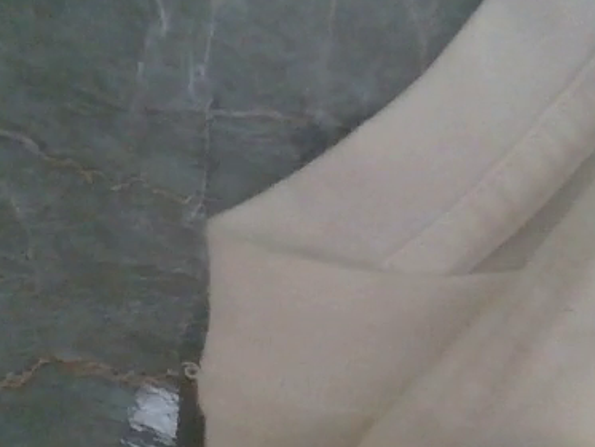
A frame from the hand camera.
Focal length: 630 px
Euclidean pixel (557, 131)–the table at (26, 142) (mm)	89
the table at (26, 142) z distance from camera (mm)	112
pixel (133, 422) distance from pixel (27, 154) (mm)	50
